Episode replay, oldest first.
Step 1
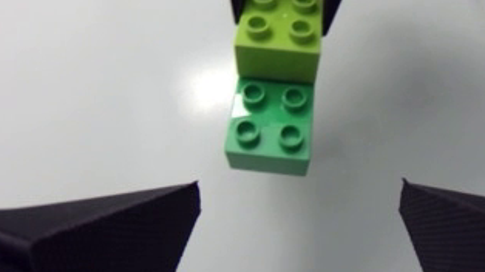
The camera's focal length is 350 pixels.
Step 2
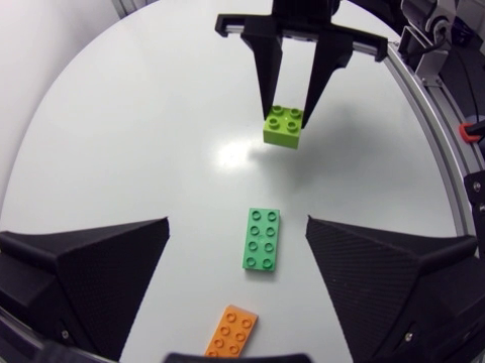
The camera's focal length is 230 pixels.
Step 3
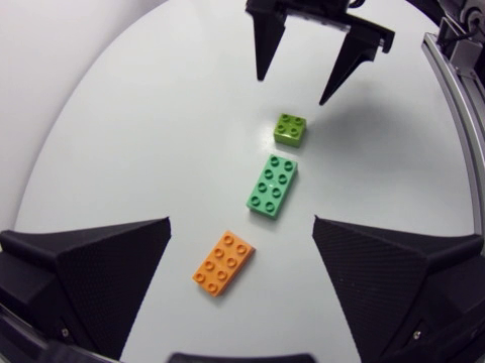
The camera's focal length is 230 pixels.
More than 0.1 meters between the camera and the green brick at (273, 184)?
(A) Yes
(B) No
(A)
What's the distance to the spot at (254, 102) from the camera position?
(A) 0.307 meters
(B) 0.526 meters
(A)
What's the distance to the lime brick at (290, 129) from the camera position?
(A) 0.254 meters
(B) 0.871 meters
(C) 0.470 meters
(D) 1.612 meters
(A)
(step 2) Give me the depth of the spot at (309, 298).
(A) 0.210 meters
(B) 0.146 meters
(A)
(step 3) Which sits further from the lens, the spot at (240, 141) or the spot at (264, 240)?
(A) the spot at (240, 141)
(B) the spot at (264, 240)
(A)
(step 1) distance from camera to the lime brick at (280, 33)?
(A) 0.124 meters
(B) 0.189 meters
(A)
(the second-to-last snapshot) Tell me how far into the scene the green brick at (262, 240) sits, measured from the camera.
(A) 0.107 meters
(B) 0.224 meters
(B)
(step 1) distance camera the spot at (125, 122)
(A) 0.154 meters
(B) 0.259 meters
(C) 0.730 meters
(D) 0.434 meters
(B)
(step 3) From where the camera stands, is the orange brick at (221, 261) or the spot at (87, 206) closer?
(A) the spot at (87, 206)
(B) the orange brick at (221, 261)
(B)
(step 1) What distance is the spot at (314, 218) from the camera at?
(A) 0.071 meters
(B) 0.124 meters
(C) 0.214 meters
(C)
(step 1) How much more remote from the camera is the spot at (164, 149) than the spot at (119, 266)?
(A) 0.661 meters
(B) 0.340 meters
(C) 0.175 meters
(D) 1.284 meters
(C)
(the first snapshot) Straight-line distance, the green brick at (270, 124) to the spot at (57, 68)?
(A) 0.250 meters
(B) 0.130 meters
(A)
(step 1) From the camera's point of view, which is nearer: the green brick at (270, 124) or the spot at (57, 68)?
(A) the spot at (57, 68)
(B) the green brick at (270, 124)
(B)
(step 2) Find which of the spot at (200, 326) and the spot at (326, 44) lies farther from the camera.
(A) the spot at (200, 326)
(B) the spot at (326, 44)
(A)
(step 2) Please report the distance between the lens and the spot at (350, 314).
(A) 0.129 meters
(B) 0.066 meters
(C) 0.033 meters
(B)
